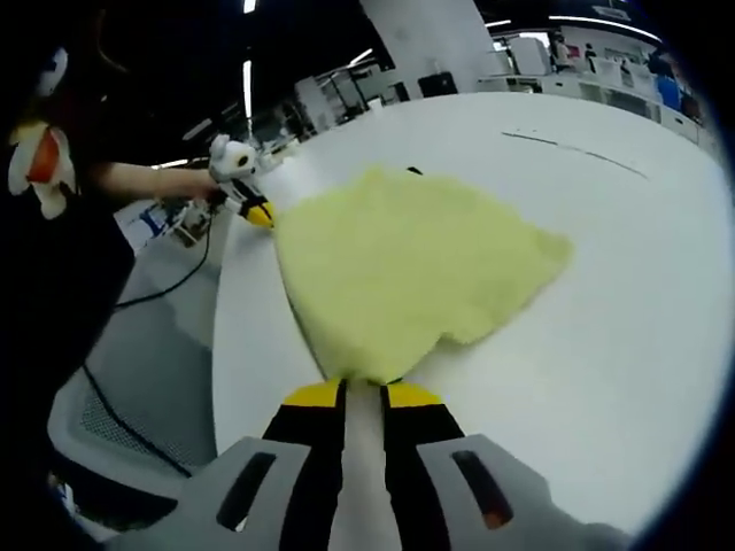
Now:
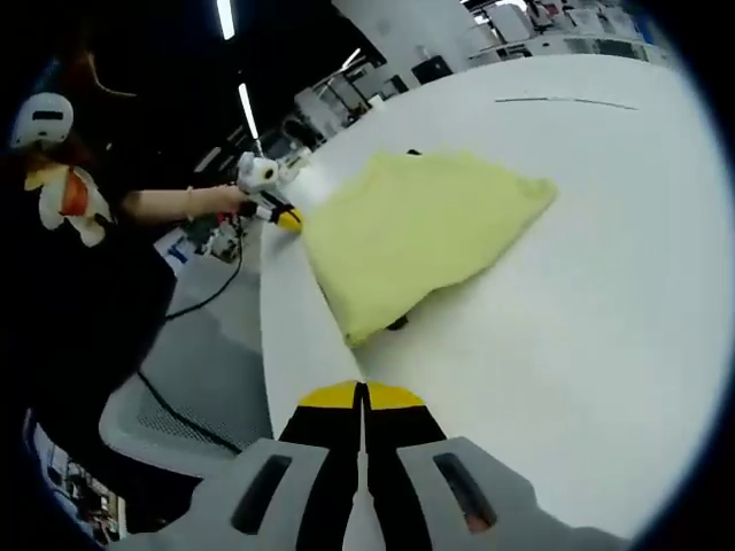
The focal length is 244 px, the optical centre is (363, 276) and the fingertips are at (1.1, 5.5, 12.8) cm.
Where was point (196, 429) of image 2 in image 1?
[141, 441]
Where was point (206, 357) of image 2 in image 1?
[156, 356]
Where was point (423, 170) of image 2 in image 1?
[422, 192]
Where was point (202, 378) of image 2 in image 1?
[150, 380]
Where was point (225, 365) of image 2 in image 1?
[177, 365]
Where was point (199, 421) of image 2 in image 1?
[143, 432]
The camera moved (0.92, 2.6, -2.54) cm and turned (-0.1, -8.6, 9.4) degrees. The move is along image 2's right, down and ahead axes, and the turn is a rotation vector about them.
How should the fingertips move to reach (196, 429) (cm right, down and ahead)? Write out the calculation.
Same point in image 1: (141, 441)
Lens distortion: too large to triangulate
Depth ≈ 15.4 cm
Right of the camera ≈ -15.6 cm
Down from the camera ≈ 14.5 cm
From the fingertips = (right, down, depth) - fingertips = (-15.6, 14.5, 15.4) - (1.1, 5.5, 12.8) = (-16.7, 9.0, 2.6) cm
If I closed now, would that point be between the fingertips? no
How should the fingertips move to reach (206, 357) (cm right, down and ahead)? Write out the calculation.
Same point in image 1: (156, 356)
Lens distortion: too large to triangulate
Depth ≈ 25.5 cm
Right of the camera ≈ -20.3 cm
Down from the camera ≈ 10.6 cm
From the fingertips = (right, down, depth) - fingertips = (-20.3, 10.6, 25.5) - (1.1, 5.5, 12.8) = (-21.4, 5.1, 12.7) cm
If I closed now, would that point be between the fingertips? no
